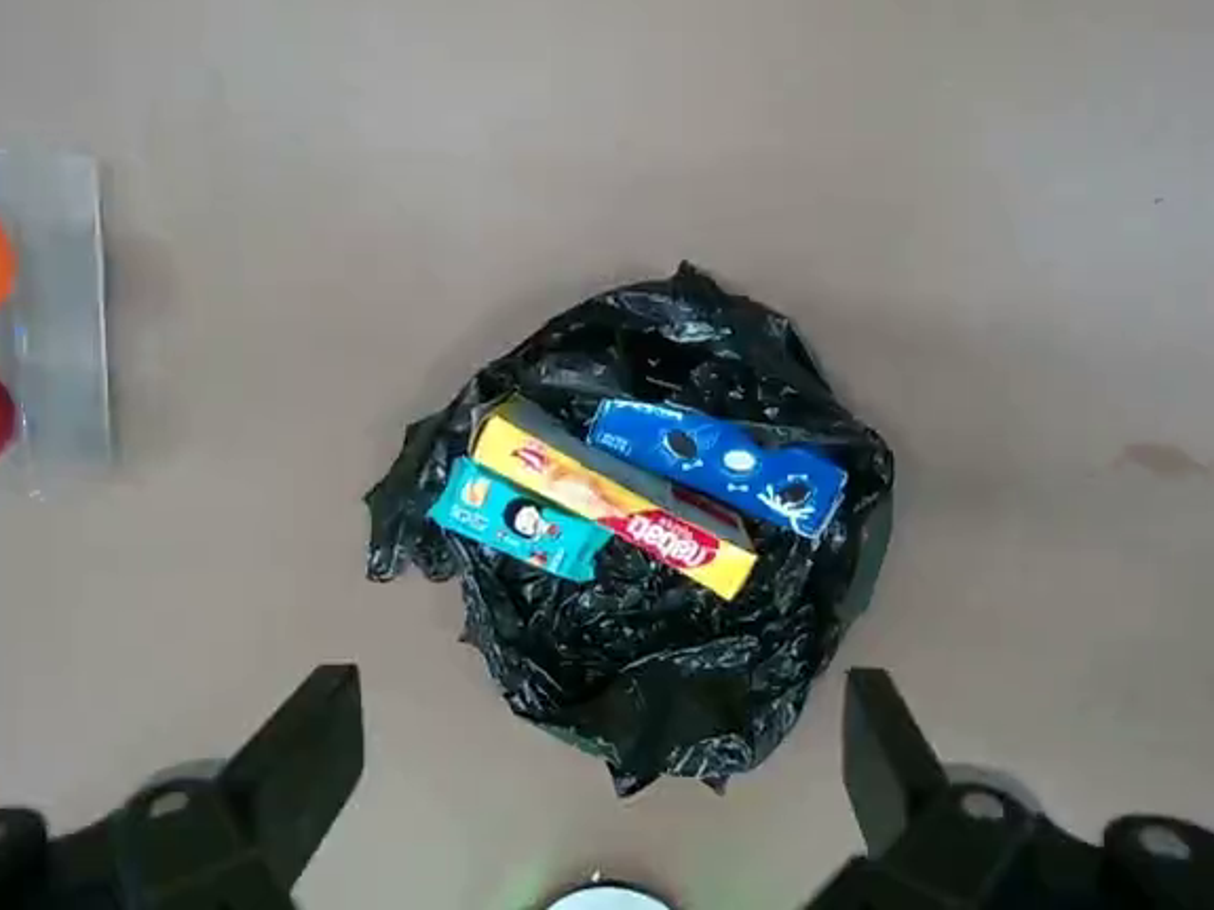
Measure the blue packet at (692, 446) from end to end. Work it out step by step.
Actual size ≈ 17.7 cm
Edges: (598, 408), (836, 505)
Apparent size = √((836 - 598)² + (505 - 408)²) = 257 px
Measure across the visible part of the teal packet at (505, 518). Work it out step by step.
Actual size ≈ 11.9 cm
Edges: (446, 488), (591, 561)
Apparent size = √((591 - 446)² + (561 - 488)²) = 162 px
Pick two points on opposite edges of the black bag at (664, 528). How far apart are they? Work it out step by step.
Actual size ≈ 32.7 cm
Edges: (490, 366), (818, 670)
Apparent size = √((818 - 490)² + (670 - 366)²) = 447 px
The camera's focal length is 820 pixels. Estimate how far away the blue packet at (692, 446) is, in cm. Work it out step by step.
Distance from the camera = focal length · actual size / apparent size = 820 · 17.7 / 257 = 56.5 cm
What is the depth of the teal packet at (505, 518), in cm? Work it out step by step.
Distance from the camera = focal length · actual size / apparent size = 820 · 11.9 / 162 = 60.2 cm
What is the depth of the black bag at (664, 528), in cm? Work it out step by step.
Distance from the camera = focal length · actual size / apparent size = 820 · 32.7 / 447 = 60.0 cm
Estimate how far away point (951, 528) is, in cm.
63.2
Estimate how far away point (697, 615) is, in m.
0.65
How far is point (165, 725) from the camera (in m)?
0.69
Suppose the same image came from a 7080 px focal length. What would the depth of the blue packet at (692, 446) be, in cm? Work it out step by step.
Distance from the camera = focal length · actual size / apparent size = 7080 · 17.7 / 257 = 487.6 cm
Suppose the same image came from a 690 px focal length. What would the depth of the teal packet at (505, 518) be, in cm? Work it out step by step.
Distance from the camera = focal length · actual size / apparent size = 690 · 11.9 / 162 = 50.7 cm
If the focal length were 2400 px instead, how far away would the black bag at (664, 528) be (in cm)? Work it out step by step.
Distance from the camera = focal length · actual size / apparent size = 2400 · 32.7 / 447 = 175.6 cm
